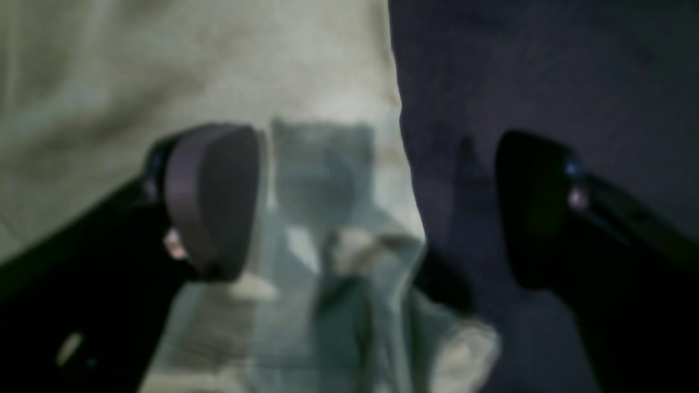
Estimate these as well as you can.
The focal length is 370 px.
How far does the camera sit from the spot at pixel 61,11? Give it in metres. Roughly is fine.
It's about 0.12 metres away.
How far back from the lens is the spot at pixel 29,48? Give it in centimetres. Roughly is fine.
Maybe 12 centimetres.
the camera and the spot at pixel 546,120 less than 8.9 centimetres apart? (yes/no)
no
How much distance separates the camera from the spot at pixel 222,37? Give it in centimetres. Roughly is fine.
It's about 13 centimetres away.
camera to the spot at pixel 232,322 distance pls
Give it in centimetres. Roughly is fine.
16 centimetres.
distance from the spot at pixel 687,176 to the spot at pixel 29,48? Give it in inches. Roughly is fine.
They're about 11 inches apart.
